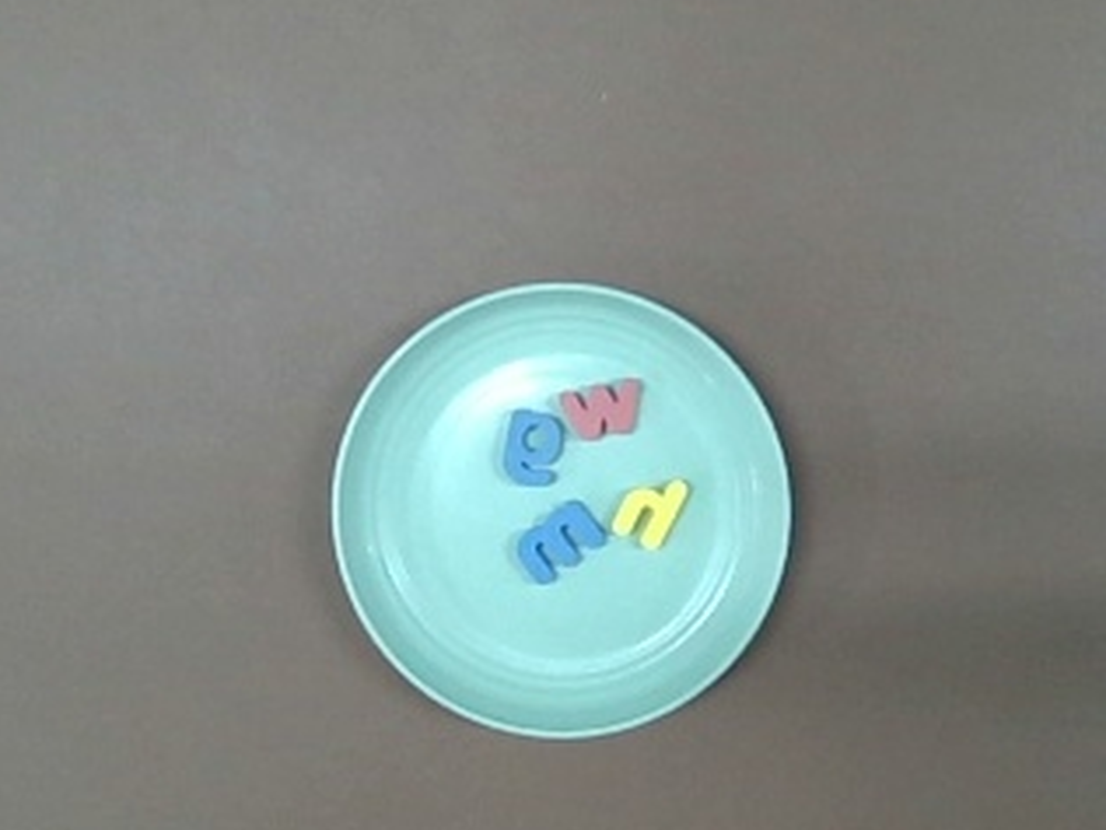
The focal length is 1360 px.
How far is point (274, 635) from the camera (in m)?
0.624
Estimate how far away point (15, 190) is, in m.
0.615
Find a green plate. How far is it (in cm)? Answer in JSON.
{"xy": [449, 618], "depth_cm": 61.3}
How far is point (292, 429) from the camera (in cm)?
61.8
